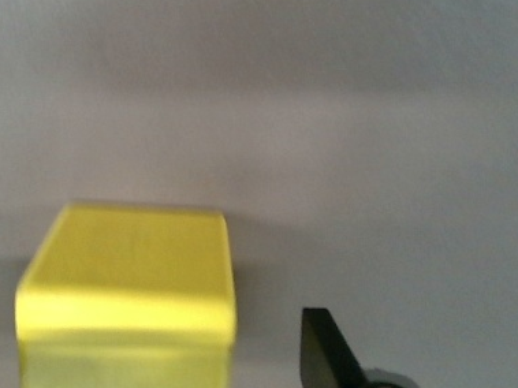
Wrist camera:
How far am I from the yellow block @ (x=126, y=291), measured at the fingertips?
2.0 in

